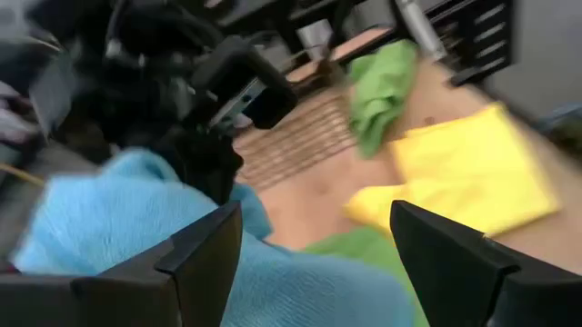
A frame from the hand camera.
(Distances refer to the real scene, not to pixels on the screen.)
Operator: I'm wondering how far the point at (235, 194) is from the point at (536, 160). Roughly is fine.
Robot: 37 centimetres
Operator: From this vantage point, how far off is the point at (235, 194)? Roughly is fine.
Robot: 22 centimetres
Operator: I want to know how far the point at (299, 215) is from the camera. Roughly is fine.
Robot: 49 centimetres
